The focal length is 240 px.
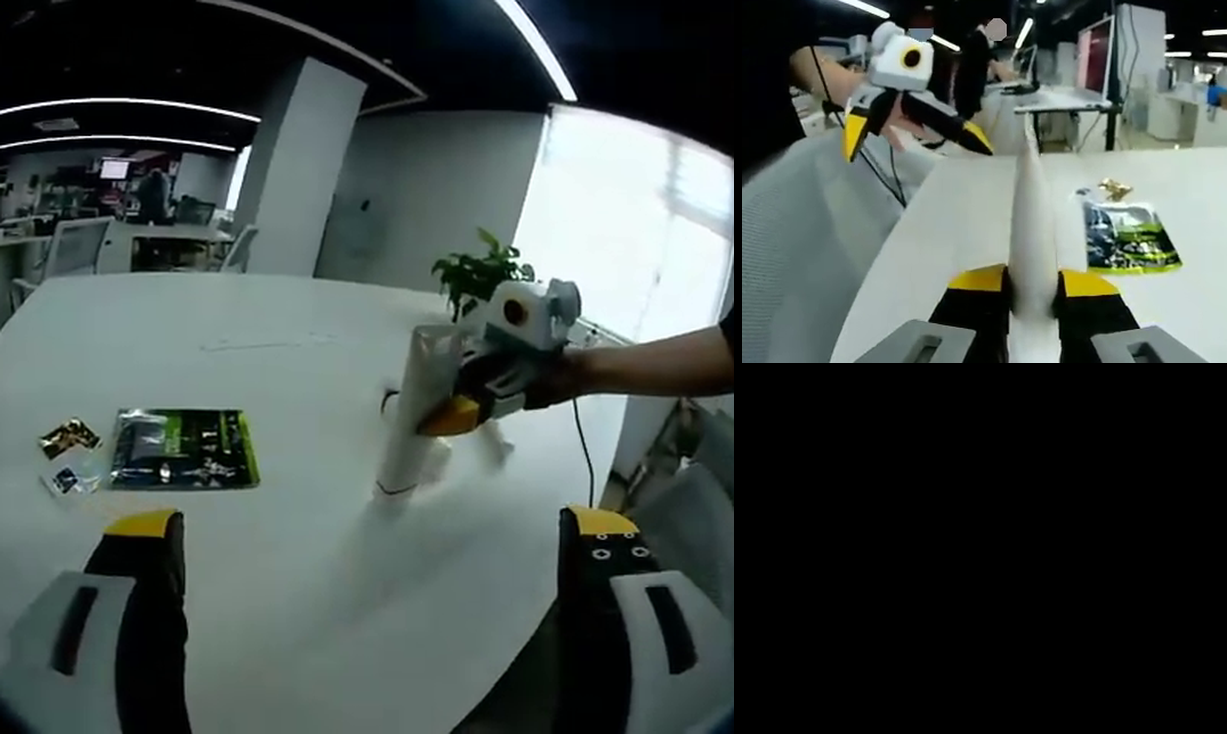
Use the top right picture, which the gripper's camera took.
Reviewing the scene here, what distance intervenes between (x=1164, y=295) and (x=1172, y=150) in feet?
1.903

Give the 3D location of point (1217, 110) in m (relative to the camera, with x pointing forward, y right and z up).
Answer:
(1.572, 2.417, 0.706)

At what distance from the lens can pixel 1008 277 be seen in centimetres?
9.9

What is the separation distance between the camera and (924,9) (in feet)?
13.753

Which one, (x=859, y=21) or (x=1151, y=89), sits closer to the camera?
(x=1151, y=89)

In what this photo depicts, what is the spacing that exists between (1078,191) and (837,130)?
1.379ft

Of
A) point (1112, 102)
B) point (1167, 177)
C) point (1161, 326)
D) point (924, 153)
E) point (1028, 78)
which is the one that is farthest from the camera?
point (1028, 78)

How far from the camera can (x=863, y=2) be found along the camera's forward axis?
3300 mm

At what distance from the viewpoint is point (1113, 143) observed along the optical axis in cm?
74.5

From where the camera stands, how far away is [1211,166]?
42.3 centimetres

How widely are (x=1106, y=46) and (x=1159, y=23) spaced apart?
4.669 meters

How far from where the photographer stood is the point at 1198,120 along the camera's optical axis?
1934 millimetres

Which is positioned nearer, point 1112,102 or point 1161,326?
point 1161,326

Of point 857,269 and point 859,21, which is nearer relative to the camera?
point 857,269

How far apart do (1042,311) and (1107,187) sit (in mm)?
387

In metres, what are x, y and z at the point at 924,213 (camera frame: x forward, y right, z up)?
(0.396, -0.101, -0.054)

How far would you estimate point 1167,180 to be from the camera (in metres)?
0.401

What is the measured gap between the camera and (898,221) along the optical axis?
0.378m

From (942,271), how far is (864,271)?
0.122 meters

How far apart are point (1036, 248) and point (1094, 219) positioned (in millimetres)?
276

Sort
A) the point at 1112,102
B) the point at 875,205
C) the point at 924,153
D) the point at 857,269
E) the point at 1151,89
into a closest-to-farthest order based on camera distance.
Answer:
1. the point at 857,269
2. the point at 875,205
3. the point at 1112,102
4. the point at 924,153
5. the point at 1151,89

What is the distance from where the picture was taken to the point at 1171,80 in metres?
2.733

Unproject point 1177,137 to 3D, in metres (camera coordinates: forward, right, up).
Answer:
(2.788, 2.919, 0.635)
